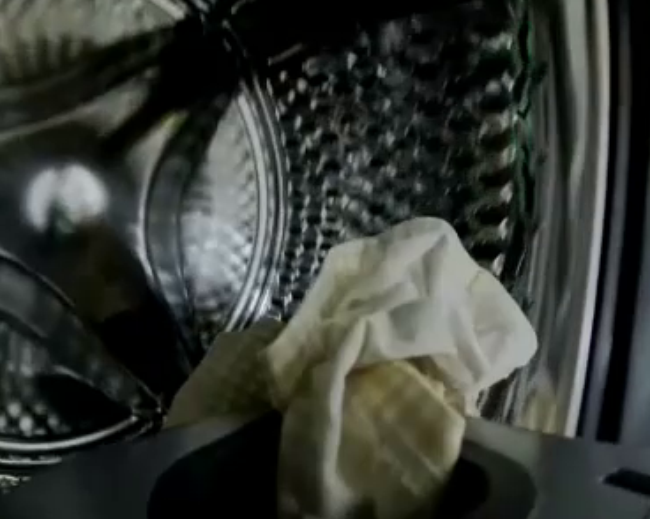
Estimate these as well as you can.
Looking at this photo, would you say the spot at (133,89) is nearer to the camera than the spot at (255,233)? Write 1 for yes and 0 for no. 1
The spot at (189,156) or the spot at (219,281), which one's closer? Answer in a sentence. Of the spot at (219,281) and the spot at (189,156), the one in front from the camera's view is the spot at (189,156).
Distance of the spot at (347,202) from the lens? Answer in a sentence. The spot at (347,202) sits 12.7 in from the camera.
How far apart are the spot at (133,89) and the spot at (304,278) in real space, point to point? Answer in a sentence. The segment joining the spot at (133,89) and the spot at (304,278) has a length of 12.1 in.
